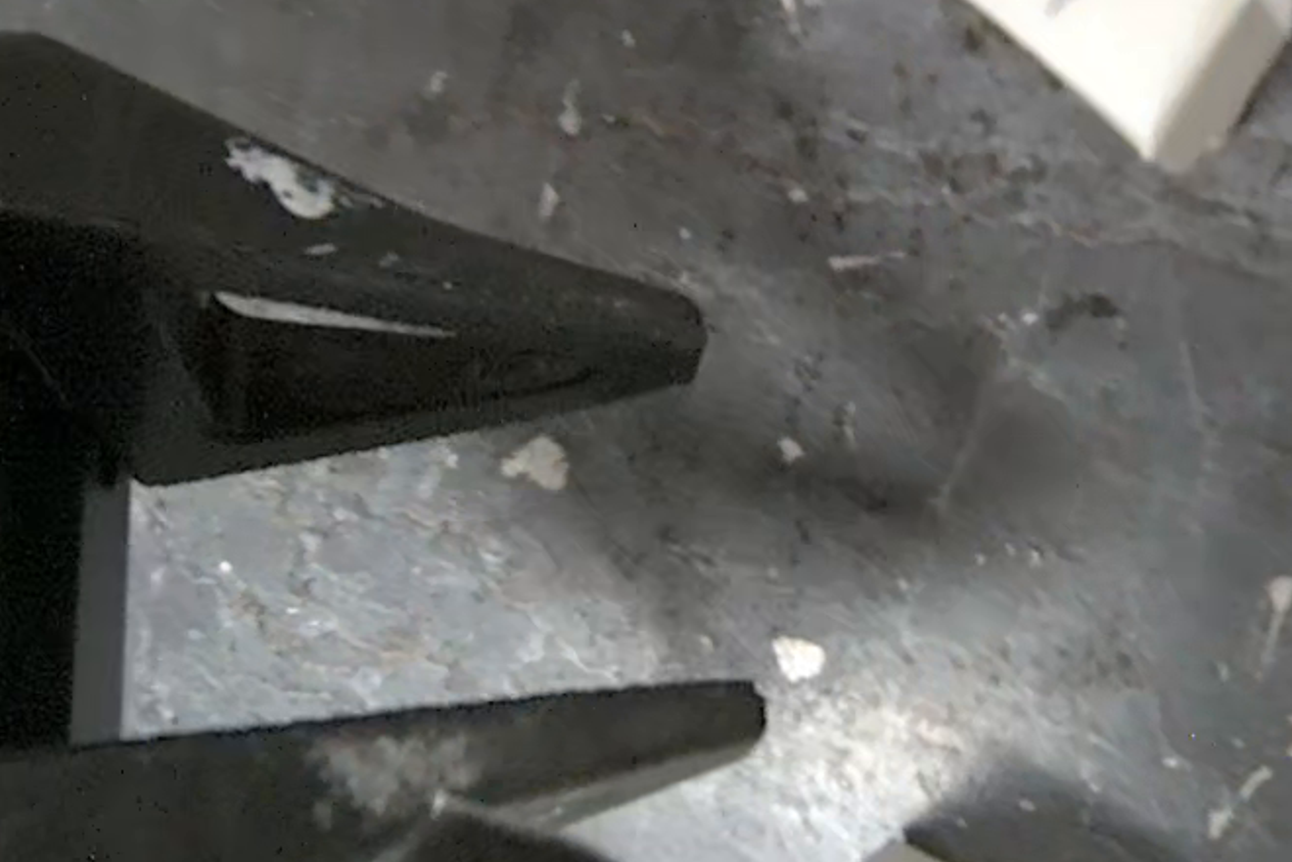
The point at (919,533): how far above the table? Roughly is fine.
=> Measured up from the table, the point at (919,533) is at 0 cm.
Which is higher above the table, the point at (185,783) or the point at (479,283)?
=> Of the point at (185,783) and the point at (479,283), the point at (185,783) is higher.
